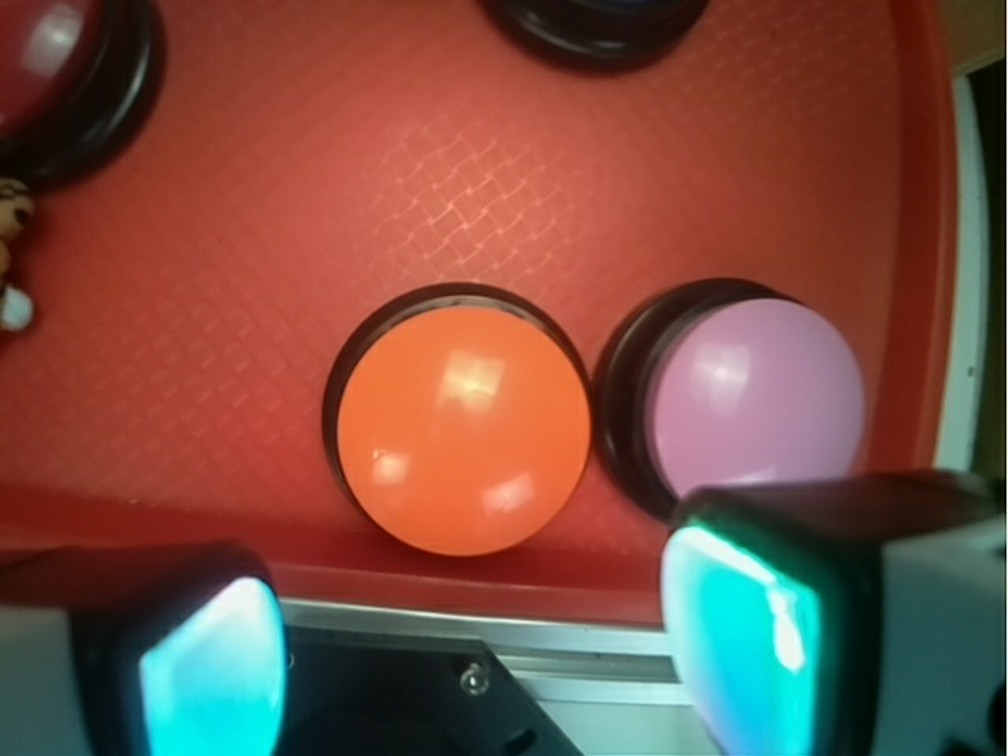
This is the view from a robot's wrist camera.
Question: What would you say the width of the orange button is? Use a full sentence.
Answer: From the image, the width of the orange button is estimated at 71 mm.

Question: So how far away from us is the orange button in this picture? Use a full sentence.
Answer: The orange button has a depth from the camera of 145 mm.

